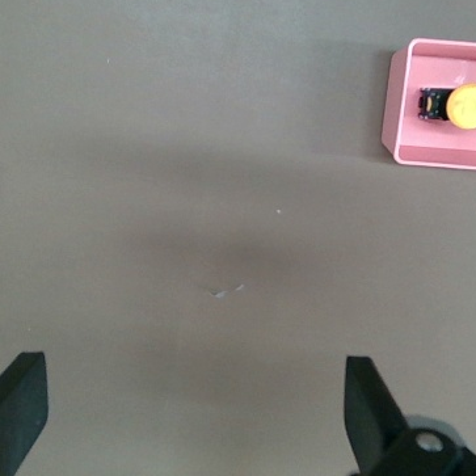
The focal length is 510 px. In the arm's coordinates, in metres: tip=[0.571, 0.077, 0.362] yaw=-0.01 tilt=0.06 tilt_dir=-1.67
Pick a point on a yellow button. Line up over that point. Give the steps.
Yellow button: pixel (468, 102)
Where the gripper would land: (221, 181)
Gap right in the picture ≈ 0.212 m
Gap up in the picture ≈ 0.079 m
Picture right, in the arm's axes = (cos(yaw), sin(yaw)) = (cos(-0.01), sin(-0.01)) = (1.000, -0.010)
Picture up, in the arm's axes = (-sin(yaw), cos(yaw)) = (0.010, 1.000)
Move = gap right × picture right + gap up × picture up = 0.212 × (1.000, -0.010) + 0.079 × (0.010, 1.000) = (0.213, 0.077) m
Goal = tip + move = (0.571, 0.077) + (0.213, 0.077) = (0.784, 0.154) m
Distance to move = √(0.213² + 0.077²) = 0.226 m
Lined up to begin with (within 0.02 m)? 0.226 ≥ 0.02, so no
